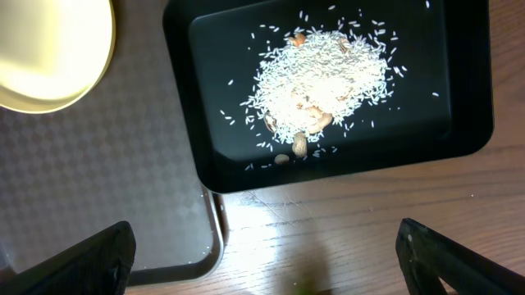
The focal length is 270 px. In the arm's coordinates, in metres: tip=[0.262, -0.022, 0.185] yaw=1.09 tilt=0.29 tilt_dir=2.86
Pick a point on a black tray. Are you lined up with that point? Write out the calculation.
Black tray: pixel (431, 128)
Going straight down, the gripper lands at: (272, 153)
Offset right in the picture ≈ 0.164 m
Offset up in the picture ≈ 0.028 m
Picture right, in the arm's axes = (cos(yaw), sin(yaw)) = (cos(1.09), sin(1.09)) = (0.462, 0.887)
Picture up, in the arm's axes = (-sin(yaw), cos(yaw)) = (-0.887, 0.462)
Move = offset right × picture right + offset up × picture up = 0.164 × (0.462, 0.887) + 0.028 × (-0.887, 0.462) = (0.051, 0.158) m
Goal = tip + move = (0.262, -0.022) + (0.051, 0.158) = (0.313, 0.136) m
Distance to move = √(0.051² + 0.158²) = 0.166 m
Lined up (within 0.02 m)? 0.166 ≥ 0.02, so no
